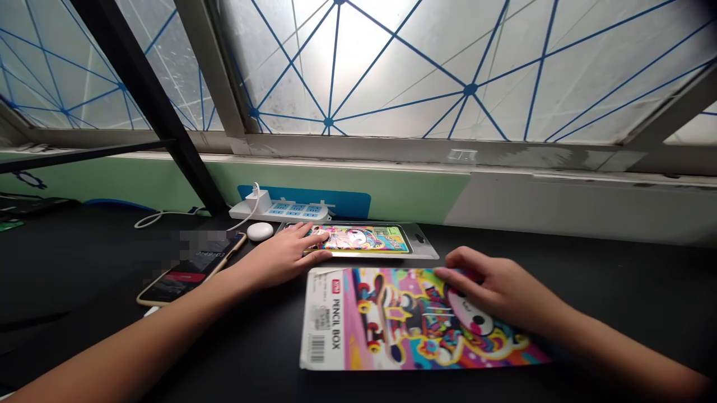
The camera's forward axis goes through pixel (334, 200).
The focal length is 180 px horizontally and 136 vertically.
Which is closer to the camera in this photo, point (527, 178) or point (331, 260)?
point (331, 260)

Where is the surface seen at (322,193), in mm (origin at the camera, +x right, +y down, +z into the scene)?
(-31, -22, 445)

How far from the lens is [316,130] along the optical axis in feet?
1.352

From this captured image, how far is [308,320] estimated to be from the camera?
189 millimetres

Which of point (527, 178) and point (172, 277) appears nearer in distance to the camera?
point (172, 277)

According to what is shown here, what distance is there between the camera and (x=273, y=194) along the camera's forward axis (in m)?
0.461

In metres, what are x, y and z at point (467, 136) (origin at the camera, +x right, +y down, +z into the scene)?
(0.280, -0.178, 0.373)

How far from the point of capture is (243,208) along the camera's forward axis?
0.434 m

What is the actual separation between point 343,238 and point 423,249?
0.141 meters

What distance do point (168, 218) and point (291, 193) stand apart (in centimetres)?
38.3

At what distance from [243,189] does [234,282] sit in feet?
1.096

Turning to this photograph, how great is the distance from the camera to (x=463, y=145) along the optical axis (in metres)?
0.382

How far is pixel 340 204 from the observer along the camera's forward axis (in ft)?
1.492

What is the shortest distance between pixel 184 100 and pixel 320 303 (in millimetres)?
647

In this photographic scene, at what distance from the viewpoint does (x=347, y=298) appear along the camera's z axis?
20.2 cm

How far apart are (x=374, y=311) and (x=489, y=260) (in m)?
0.155

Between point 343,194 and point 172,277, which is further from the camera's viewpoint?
point 343,194

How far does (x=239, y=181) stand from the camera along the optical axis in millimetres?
456

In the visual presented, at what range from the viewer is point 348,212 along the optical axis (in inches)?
18.37

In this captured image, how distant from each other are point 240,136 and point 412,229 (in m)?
0.487

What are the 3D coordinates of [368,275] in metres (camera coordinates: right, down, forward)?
(0.041, 0.124, 0.218)
